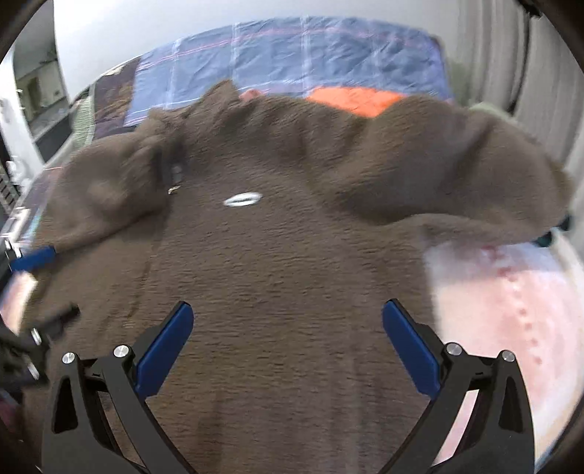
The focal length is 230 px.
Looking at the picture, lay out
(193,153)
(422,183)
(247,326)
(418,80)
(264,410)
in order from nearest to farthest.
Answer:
(264,410)
(247,326)
(422,183)
(193,153)
(418,80)

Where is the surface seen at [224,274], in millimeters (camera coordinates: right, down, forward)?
(-59, 33, 194)

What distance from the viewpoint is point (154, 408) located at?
0.109 metres

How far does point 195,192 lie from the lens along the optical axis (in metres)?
0.269

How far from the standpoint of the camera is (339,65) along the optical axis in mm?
694

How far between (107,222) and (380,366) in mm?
355

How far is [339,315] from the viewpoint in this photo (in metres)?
0.154

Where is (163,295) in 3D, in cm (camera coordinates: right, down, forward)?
(-12.0, 5.5, 18.5)

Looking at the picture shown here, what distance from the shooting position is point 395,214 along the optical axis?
204 mm

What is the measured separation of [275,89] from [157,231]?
75.9 cm

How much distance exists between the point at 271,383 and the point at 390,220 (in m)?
0.174

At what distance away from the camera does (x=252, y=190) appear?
0.832ft

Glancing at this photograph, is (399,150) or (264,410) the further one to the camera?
(399,150)

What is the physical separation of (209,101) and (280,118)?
11.9cm

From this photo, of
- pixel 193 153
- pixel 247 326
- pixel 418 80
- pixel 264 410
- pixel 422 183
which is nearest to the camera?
pixel 264 410

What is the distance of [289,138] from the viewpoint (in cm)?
25.2

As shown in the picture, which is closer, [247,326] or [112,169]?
[247,326]

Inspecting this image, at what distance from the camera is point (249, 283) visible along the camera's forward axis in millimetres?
184

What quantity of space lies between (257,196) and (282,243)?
0.238 ft

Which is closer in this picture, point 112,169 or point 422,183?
point 422,183

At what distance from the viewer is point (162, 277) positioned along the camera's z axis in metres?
0.199

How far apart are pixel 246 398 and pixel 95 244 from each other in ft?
0.927

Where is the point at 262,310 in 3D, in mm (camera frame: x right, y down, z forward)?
(-22, 56, 166)
